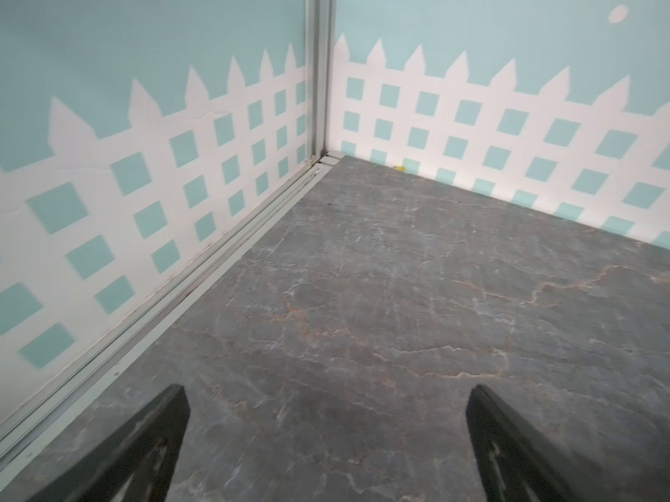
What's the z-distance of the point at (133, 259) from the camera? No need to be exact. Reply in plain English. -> The depth of the point at (133, 259) is 0.28 metres.
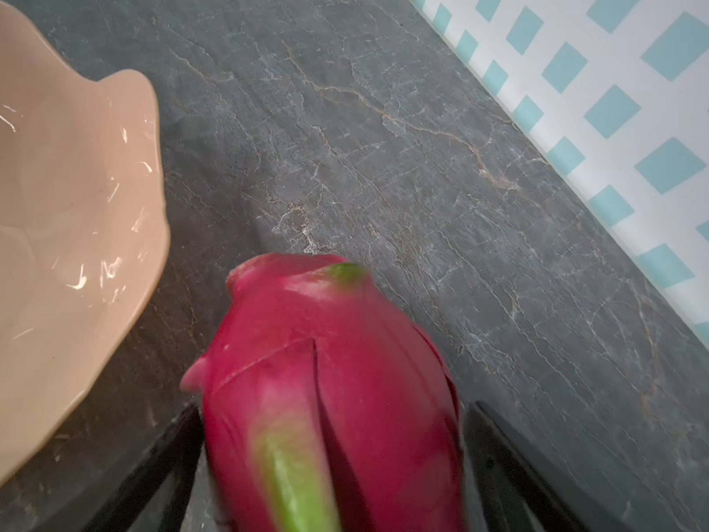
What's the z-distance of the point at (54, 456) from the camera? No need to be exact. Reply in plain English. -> The depth of the point at (54, 456) is 0.12 metres.
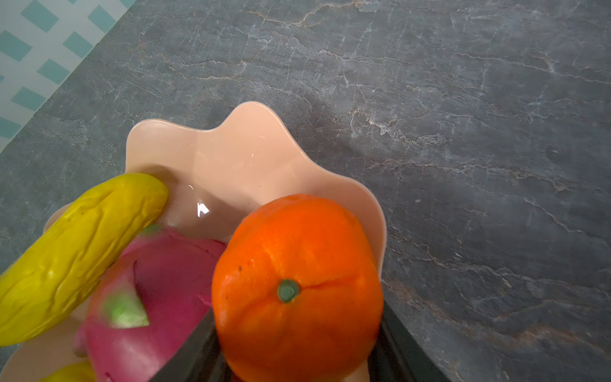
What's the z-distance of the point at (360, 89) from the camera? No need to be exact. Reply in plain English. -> The depth of the point at (360, 89) is 0.21 metres.
